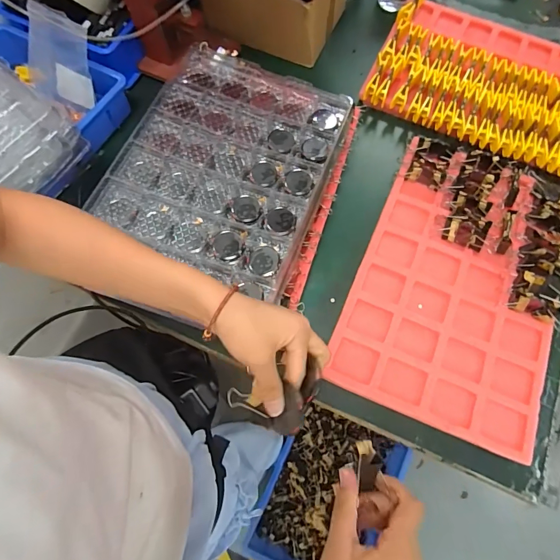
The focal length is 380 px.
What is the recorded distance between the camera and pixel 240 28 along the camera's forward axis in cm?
80.4

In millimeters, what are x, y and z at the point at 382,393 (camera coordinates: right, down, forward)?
(156, 172, 571)

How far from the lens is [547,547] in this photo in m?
1.16

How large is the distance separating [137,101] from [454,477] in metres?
1.41

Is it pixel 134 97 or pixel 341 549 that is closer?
pixel 341 549

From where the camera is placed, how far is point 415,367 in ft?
1.92

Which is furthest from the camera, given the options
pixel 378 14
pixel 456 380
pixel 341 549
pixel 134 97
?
pixel 378 14

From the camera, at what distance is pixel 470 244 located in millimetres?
640

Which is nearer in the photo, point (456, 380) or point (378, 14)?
point (456, 380)

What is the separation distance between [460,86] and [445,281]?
41.2 centimetres

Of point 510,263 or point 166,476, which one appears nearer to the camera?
point 166,476

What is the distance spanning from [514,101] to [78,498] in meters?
0.89

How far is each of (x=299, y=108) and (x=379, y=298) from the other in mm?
354

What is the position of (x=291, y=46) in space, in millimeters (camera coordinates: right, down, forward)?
(28, -496, 805)

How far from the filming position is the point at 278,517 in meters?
1.15

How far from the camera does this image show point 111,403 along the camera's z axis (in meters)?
0.39

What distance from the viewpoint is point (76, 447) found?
0.29 meters

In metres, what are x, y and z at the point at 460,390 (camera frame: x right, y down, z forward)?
(0.278, 0.170, 0.567)

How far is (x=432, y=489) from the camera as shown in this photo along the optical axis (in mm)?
1245

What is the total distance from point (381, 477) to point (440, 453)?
0.31 metres

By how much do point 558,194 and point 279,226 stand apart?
1.727 ft

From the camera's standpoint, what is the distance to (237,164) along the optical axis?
2.061ft

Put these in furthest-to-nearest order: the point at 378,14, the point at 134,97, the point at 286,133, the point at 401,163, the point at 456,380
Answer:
1. the point at 378,14
2. the point at 134,97
3. the point at 401,163
4. the point at 286,133
5. the point at 456,380
